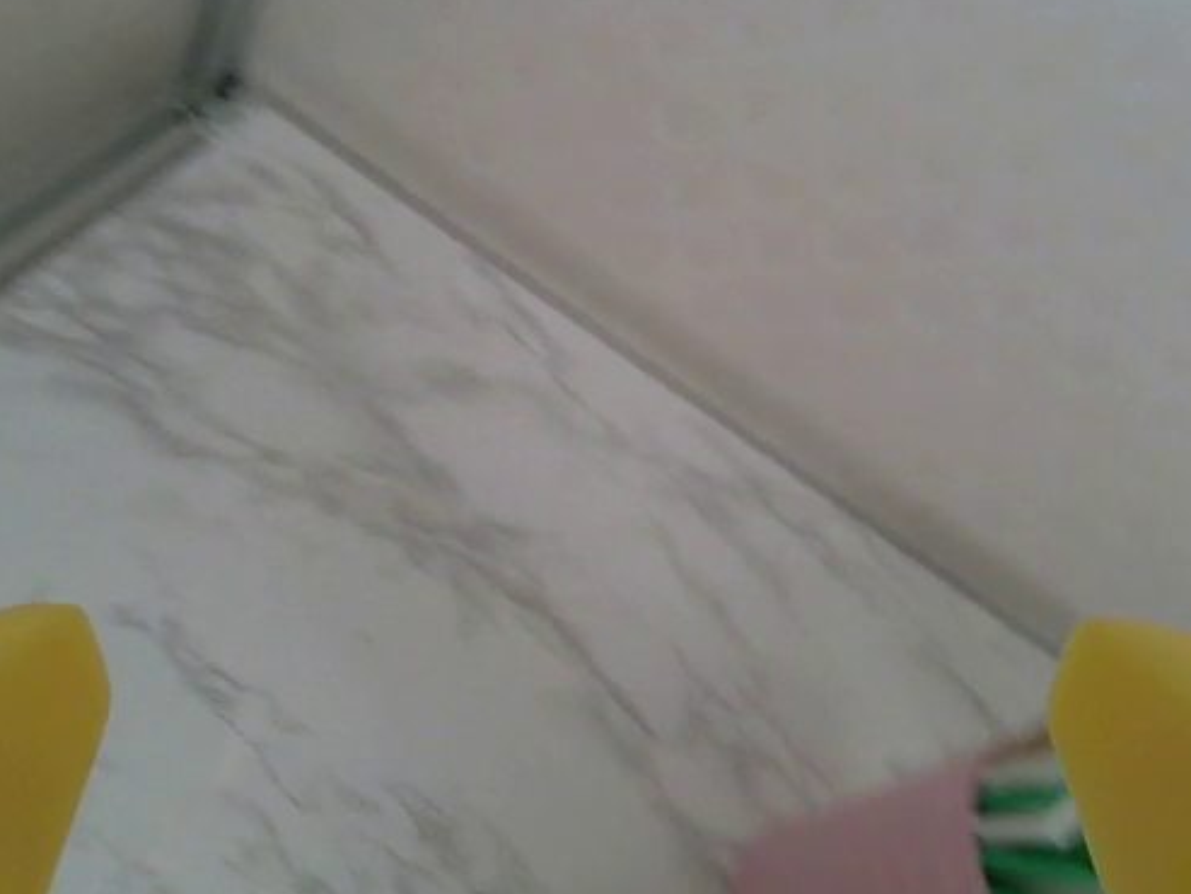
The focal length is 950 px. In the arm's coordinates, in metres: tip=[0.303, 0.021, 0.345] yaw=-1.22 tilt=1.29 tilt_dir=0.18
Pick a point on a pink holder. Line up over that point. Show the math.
Pink holder: at (880, 873)
Spot straight below the gripper: below the picture
Offset right in the picture ≈ 0.273 m
Offset up in the picture ≈ 0.063 m
Picture right, in the arm's axes = (cos(yaw), sin(yaw)) = (cos(-1.22), sin(-1.22)) = (0.344, -0.939)
Picture up, in the arm's axes = (-sin(yaw), cos(yaw)) = (0.939, 0.344)
Move = offset right × picture right + offset up × picture up = 0.273 × (0.344, -0.939) + 0.063 × (0.939, 0.344) = (0.153, -0.235) m
New position = tip + move = (0.303, 0.021) + (0.153, -0.235) = (0.456, -0.214) m
Distance to move = √(0.153² + (-0.235)²) = 0.280 m
Lined up already (within 0.02 m)? 0.280 ≥ 0.02, so no
